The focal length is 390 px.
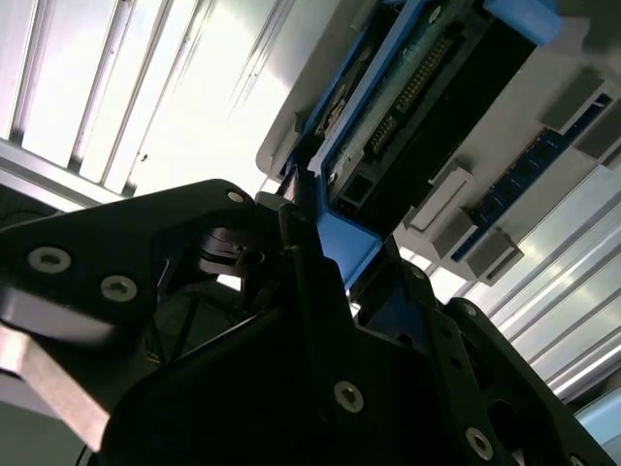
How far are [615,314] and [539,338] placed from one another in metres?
0.068

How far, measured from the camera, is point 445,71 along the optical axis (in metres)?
0.096

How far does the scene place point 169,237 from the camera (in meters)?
0.085

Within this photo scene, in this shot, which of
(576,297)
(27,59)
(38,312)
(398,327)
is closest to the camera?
(38,312)

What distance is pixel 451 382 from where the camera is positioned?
0.253ft

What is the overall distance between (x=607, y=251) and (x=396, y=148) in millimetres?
305

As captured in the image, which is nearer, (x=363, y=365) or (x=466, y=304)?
(x=363, y=365)

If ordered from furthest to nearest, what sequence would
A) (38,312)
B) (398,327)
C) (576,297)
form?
(576,297) > (398,327) > (38,312)

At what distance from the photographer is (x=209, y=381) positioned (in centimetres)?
6.4

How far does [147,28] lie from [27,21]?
70mm

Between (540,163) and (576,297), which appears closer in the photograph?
(540,163)

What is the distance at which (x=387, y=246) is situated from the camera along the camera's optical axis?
0.137 meters

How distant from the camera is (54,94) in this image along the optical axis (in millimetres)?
247

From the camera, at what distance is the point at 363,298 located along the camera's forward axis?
0.134 metres

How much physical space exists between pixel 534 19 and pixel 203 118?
0.698 ft

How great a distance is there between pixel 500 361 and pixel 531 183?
18.0 cm

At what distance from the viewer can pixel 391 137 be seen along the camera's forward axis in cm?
10.7

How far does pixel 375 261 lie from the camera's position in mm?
137

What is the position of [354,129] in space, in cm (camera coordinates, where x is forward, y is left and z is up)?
(12.9, -1.5, 3.4)

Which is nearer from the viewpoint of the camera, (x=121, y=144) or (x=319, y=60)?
(x=319, y=60)

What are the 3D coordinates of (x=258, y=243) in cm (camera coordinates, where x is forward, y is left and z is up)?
(11.0, 1.4, -0.3)

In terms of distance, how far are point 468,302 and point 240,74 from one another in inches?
7.70

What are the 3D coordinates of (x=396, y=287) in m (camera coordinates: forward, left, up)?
(0.119, -0.027, -0.017)
